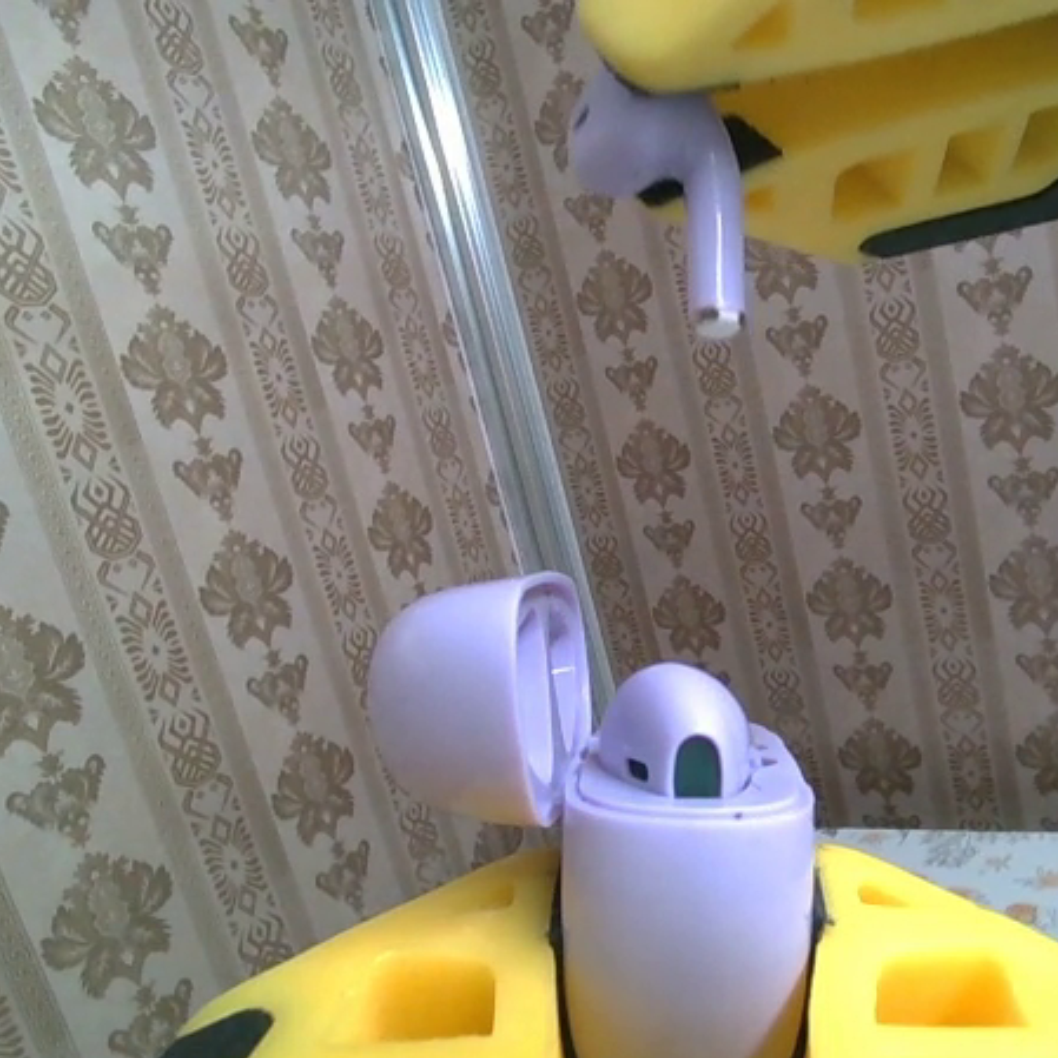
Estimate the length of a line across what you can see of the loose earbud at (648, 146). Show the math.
Physical size ~ 2.6 cm
Opposite edges: (595, 78), (744, 267)
Size in pixels = sqrt((744 - 595)**2 + (267 - 78)**2) = 241 px
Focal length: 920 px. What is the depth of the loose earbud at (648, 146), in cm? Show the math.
Depth = focal length * physical size / size in pixels = 920 * 2.6 / 241 = 9.9 cm
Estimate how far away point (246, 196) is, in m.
0.593
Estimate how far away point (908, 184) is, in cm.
11.4
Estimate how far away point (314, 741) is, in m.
0.594
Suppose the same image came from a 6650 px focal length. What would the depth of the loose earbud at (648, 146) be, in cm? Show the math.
Depth = focal length * physical size / size in pixels = 6650 * 2.6 / 241 = 71.7 cm
